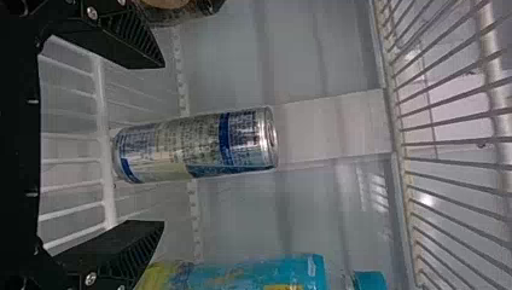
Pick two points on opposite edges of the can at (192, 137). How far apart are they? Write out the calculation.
Real span ~ 4.9 cm
Edges: (190, 117), (198, 176)
Apparent span = sqrt((198 - 190)**2 + (176 - 117)**2) = 60 px
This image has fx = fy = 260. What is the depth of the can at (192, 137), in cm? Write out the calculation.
Distance from the camera = focal length * real span / apparent span = 260 * 4.9 / 60 = 21.2 cm
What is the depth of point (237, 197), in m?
0.389
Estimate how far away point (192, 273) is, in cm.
21.8
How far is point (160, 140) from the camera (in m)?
0.209
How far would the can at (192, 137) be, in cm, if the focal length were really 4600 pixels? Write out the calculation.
Distance from the camera = focal length * real span / apparent span = 4600 * 4.9 / 60 = 375.7 cm
